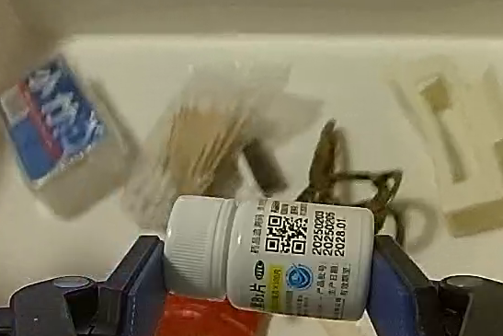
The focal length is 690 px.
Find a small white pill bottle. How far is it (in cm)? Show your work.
Position in the image: (273, 260)
Edge pixels: (261, 312), (271, 197)
Apparent size = √((271 - 261)² + (312 - 197)²) = 115 px
True size ≈ 2.4 cm
Depth = focal length × true size / apparent size = 690 × 2.4 / 115 = 14.4 cm
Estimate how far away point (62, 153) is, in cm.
34.3
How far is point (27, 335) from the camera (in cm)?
8.0
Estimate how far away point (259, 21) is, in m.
0.395
